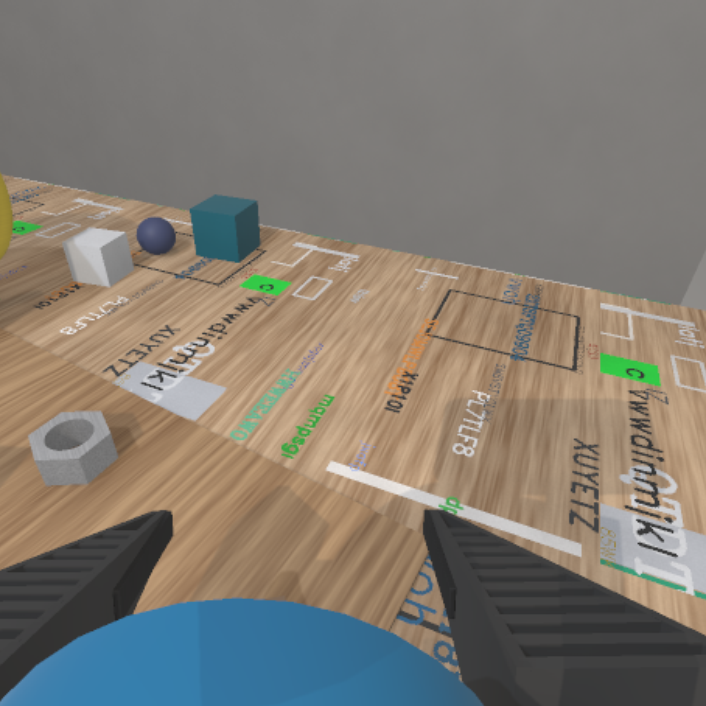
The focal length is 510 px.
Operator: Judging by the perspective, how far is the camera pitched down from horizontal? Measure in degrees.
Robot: 35°.
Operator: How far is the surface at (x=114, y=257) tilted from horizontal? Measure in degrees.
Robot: 90°.
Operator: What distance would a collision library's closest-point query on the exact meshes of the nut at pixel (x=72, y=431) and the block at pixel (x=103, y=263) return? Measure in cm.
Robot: 13.8 cm.
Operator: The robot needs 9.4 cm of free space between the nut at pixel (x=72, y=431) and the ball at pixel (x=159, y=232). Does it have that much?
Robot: Yep.
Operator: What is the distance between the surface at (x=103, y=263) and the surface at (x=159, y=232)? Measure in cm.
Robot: 4.8 cm.
